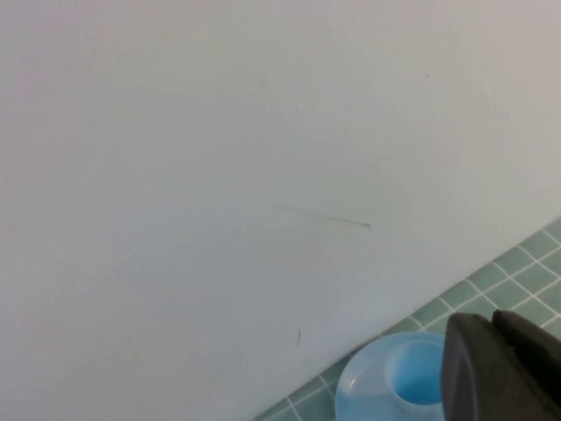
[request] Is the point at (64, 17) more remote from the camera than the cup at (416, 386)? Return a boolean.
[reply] false
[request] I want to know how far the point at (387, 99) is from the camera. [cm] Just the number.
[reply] 48.3
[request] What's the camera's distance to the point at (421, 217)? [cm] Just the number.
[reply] 60.1
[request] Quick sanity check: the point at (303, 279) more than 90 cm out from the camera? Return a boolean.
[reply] false
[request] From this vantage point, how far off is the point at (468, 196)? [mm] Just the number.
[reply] 624
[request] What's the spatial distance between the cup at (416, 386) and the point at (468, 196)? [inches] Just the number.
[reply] 9.0
